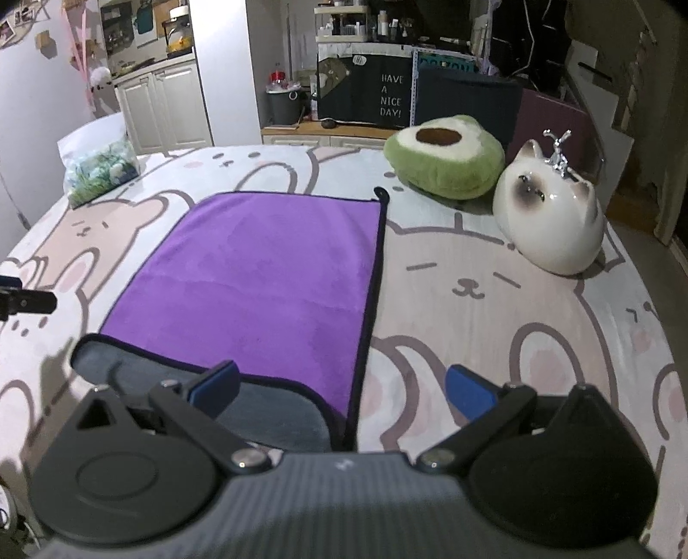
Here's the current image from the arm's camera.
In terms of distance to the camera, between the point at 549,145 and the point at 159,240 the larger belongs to the point at 549,145.
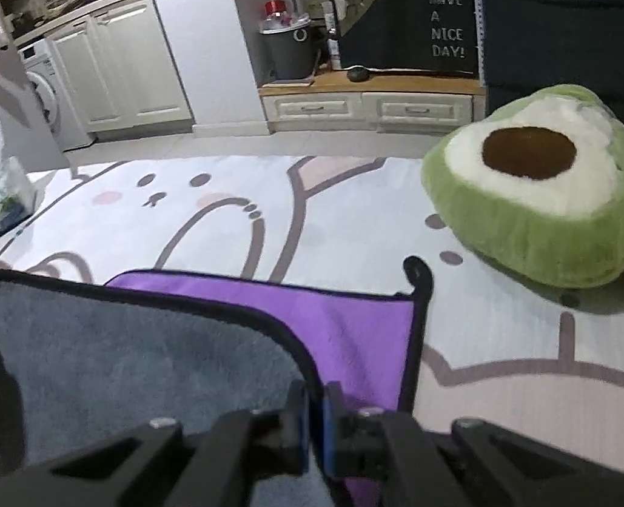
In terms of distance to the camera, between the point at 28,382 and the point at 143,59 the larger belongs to the point at 143,59.
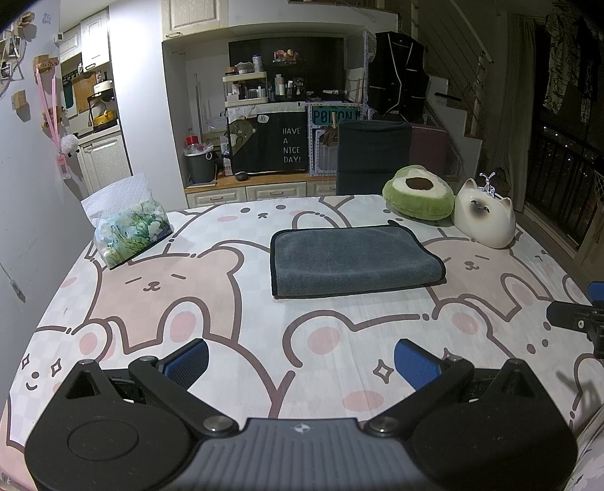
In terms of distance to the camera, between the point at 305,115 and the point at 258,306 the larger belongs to the point at 305,115.
